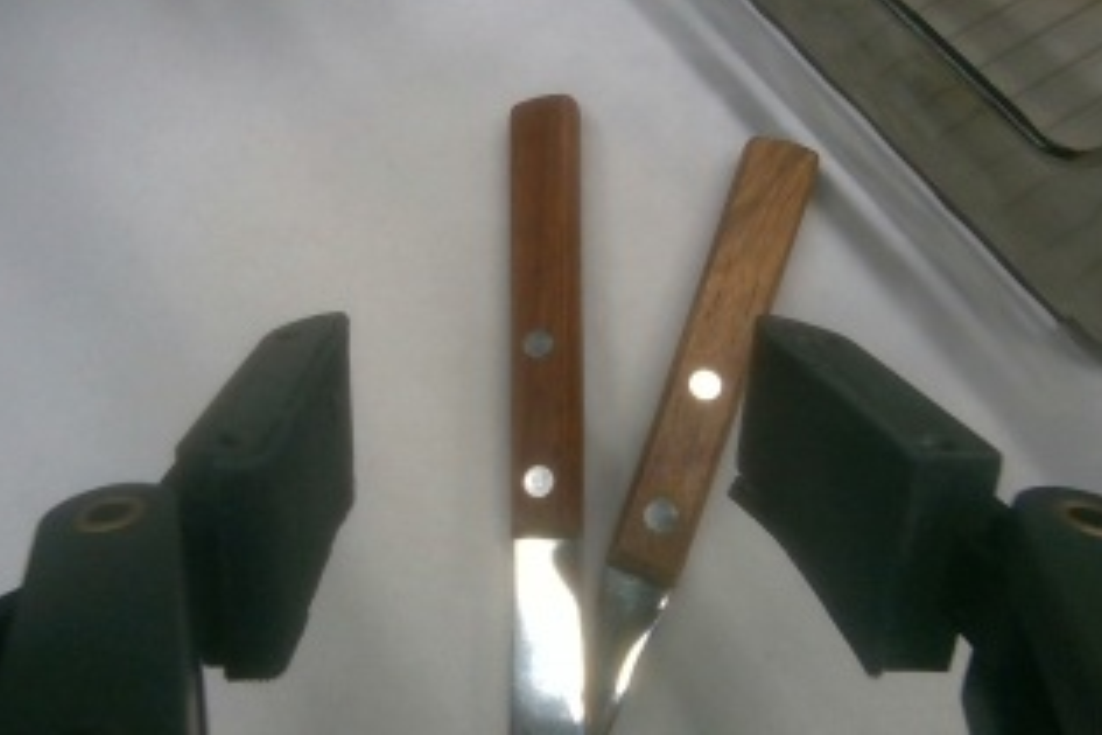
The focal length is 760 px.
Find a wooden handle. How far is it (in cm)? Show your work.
Pixel: (544, 117)
Edges: (512, 316), (578, 316)
Apparent size = 578 − 512 = 66 px
True size ≈ 1.4 cm
Depth = focal length × true size / apparent size = 760 × 1.4 / 66 = 16.1 cm
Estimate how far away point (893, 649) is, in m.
0.073
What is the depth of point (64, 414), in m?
0.168
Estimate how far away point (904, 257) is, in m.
0.164
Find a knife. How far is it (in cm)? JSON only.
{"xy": [774, 169], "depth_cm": 16.3}
